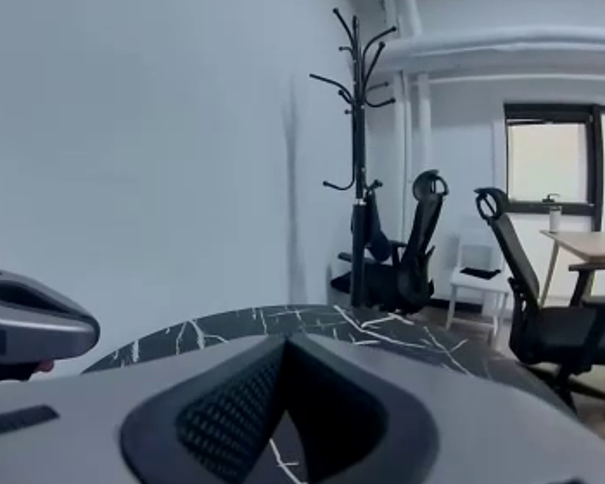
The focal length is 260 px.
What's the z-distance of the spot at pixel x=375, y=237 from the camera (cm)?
100.2 cm.
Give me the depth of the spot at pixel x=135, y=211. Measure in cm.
57.0 cm.
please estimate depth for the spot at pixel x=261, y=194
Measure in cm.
99.7 cm.
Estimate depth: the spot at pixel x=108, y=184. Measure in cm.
49.8 cm.
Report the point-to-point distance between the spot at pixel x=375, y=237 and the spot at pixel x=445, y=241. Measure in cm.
135.8 cm.
